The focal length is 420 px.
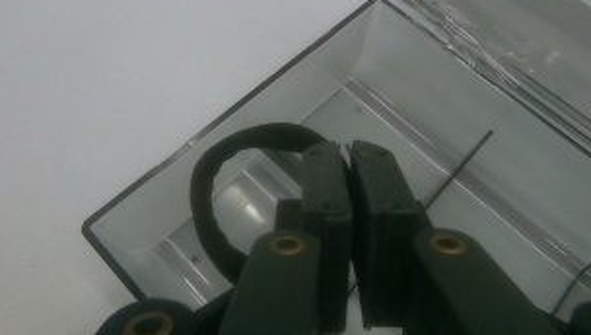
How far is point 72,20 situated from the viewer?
19.6 centimetres

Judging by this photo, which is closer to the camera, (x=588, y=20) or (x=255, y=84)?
(x=255, y=84)

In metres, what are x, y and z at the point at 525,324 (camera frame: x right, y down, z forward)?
(0.028, 0.019, 0.052)

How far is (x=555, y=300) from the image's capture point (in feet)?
0.499

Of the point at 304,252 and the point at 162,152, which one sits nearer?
the point at 304,252

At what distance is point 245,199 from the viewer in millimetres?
164

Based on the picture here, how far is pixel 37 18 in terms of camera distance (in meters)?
0.196

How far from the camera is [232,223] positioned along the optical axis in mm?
161

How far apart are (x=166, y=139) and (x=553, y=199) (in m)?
0.153

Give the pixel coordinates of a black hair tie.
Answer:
[216, 197]

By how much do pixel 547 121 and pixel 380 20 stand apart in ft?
0.221

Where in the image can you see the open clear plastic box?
(479, 207)

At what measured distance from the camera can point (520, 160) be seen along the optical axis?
0.156 meters

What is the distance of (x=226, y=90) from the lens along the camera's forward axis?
0.185 meters

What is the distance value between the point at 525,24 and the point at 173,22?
0.569ft

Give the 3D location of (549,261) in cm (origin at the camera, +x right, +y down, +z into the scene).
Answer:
(9.5, 3.5, 15.7)

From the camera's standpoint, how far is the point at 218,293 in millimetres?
151

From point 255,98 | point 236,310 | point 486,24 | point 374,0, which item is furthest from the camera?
point 486,24

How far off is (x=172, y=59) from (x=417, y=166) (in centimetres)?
11.7
